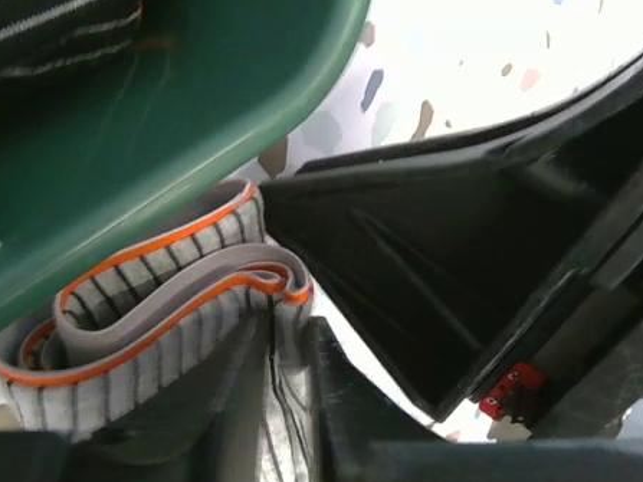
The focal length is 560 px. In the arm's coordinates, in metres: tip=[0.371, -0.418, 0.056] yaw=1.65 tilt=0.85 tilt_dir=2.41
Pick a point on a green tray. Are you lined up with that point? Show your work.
Green tray: pixel (56, 164)
Going straight down, the gripper lands at: (286, 323)
Offset right in the picture ≈ -0.060 m
Offset up in the picture ≈ 0.053 m
Picture right, in the arm's axes = (cos(yaw), sin(yaw)) = (cos(1.65), sin(1.65)) = (-0.079, 0.997)
Picture up, in the arm's axes = (-sin(yaw), cos(yaw)) = (-0.997, -0.079)
Move = offset right × picture right + offset up × picture up = -0.060 × (-0.079, 0.997) + 0.053 × (-0.997, -0.079) = (-0.048, -0.064) m
Target = tip + move = (0.371, -0.418) + (-0.048, -0.064) = (0.323, -0.482) m
Length of the move = √((-0.048)² + (-0.064)²) = 0.080 m
Lined up (within 0.02 m)? 0.080 ≥ 0.02, so no
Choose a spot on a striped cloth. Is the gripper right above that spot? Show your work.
Striped cloth: pixel (150, 312)
Going straight down, the gripper lands at: (286, 323)
Offset right in the picture ≈ -0.031 m
Offset up in the picture ≈ 0.007 m
Picture right, in the arm's axes = (cos(yaw), sin(yaw)) = (cos(1.65), sin(1.65)) = (-0.079, 0.997)
Picture up, in the arm's axes = (-sin(yaw), cos(yaw)) = (-0.997, -0.079)
Move = offset right × picture right + offset up × picture up = -0.031 × (-0.079, 0.997) + 0.007 × (-0.997, -0.079) = (-0.005, -0.031) m
Target = tip + move = (0.371, -0.418) + (-0.005, -0.031) = (0.366, -0.449) m
Length of the move = √((-0.005)² + (-0.031)²) = 0.031 m
Lined up (within 0.02 m)? 0.031 ≥ 0.02, so no
